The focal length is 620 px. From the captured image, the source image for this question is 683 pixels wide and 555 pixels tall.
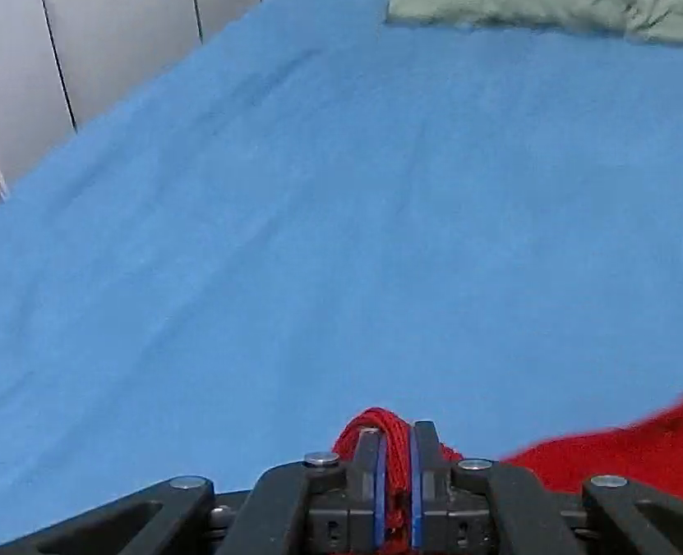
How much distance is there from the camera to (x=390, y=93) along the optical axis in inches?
29.24

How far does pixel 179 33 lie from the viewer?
118.1cm

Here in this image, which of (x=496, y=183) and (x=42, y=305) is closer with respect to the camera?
(x=42, y=305)

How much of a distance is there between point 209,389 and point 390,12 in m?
0.846

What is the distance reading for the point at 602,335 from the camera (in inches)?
15.27

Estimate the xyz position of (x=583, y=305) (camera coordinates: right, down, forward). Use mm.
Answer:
(172, 19, 413)

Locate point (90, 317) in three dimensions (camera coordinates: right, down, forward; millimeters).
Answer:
(-195, 29, 448)

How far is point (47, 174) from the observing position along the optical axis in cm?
64.7

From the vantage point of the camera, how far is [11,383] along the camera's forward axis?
39.7 cm

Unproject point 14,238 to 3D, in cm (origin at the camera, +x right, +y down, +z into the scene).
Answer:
(-32.8, -4.1, 54.9)

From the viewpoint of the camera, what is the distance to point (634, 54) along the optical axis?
846 mm

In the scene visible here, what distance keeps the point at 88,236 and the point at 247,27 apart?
0.614 m

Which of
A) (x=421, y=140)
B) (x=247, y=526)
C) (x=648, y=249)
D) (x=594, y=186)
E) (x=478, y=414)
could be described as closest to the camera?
(x=247, y=526)

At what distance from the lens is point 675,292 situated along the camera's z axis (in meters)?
0.413

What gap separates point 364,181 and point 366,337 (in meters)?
0.211

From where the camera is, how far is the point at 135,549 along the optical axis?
0.075 m

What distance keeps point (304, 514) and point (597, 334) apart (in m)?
0.345

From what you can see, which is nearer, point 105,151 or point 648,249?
point 648,249

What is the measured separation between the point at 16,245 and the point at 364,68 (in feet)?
1.687

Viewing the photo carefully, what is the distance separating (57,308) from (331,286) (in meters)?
0.224

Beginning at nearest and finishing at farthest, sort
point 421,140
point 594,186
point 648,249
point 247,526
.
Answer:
point 247,526, point 648,249, point 594,186, point 421,140

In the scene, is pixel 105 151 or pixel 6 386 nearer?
pixel 6 386

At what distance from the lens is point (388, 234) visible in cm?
50.1
